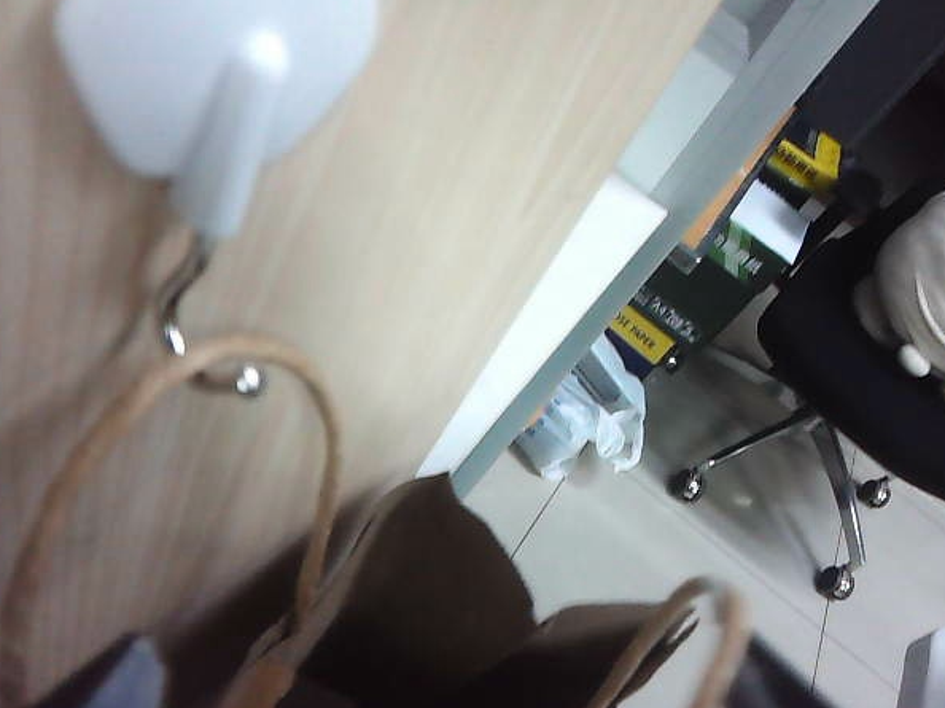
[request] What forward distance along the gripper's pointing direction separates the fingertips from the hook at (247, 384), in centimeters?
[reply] 0.8
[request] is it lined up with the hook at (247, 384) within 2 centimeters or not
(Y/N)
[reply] N
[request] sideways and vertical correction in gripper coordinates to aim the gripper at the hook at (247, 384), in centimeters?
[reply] left 2.0, then up 3.5
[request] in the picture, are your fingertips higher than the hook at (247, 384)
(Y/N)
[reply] N
